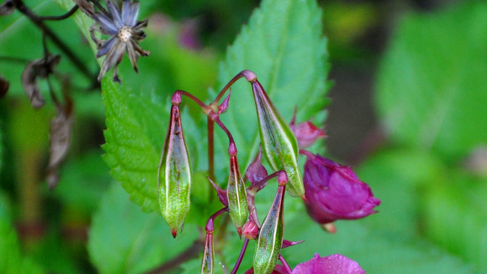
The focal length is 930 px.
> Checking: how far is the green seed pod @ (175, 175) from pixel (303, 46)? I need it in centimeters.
5.7cm
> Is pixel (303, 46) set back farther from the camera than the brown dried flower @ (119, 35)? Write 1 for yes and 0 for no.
1
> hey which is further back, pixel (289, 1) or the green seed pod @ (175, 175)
Pixel (289, 1)
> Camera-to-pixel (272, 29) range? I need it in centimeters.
21.2cm
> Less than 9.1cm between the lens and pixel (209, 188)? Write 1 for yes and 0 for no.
0
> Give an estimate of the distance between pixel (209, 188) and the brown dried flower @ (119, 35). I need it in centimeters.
4.0cm
